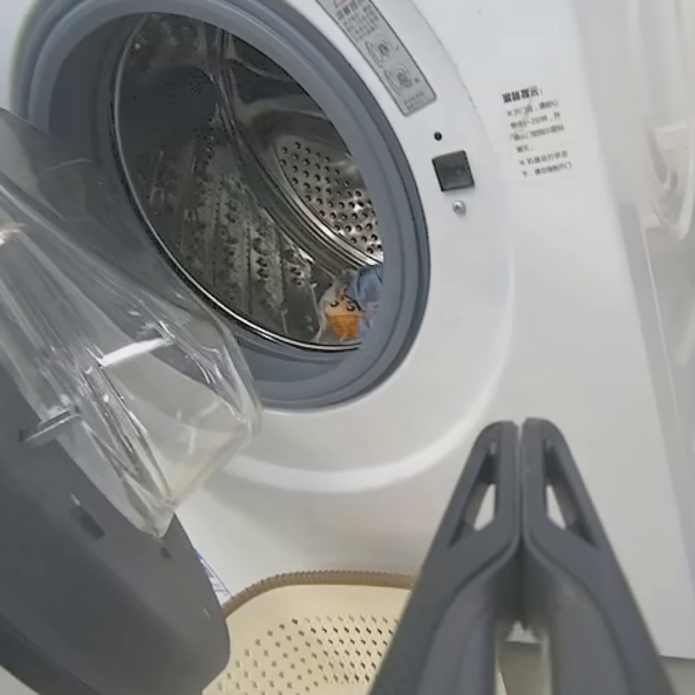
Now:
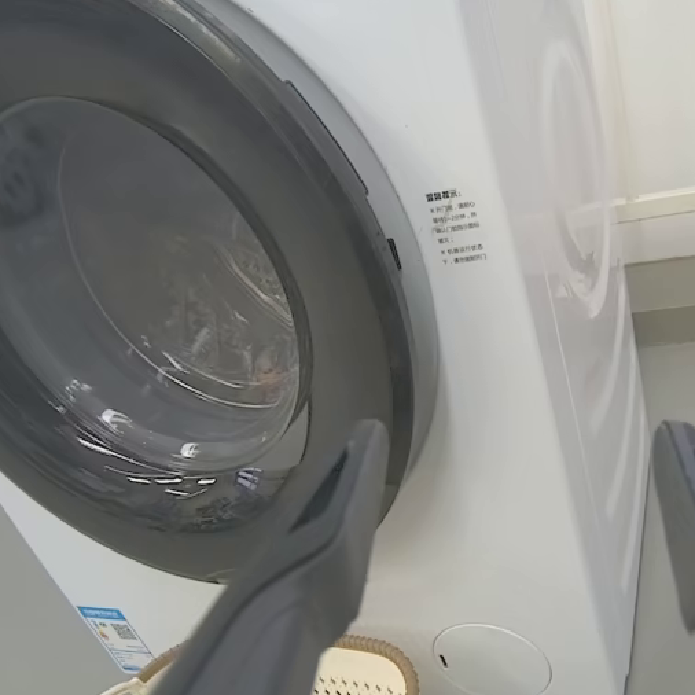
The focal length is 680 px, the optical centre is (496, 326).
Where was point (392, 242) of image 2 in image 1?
[463, 154]
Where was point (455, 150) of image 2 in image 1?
[538, 42]
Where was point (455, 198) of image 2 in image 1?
[536, 97]
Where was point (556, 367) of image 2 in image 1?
[647, 293]
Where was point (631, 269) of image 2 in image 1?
out of view
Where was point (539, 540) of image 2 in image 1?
[625, 481]
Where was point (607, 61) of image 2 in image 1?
out of view
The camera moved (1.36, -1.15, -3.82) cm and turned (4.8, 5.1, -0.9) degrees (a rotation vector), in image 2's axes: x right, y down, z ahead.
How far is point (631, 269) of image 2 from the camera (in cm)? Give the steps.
Same point in image 1: out of view, so can't triangulate
Depth ≈ 122.0 cm
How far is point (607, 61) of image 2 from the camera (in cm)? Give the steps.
Same point in image 1: out of view, so can't triangulate
Depth ≈ 104.0 cm
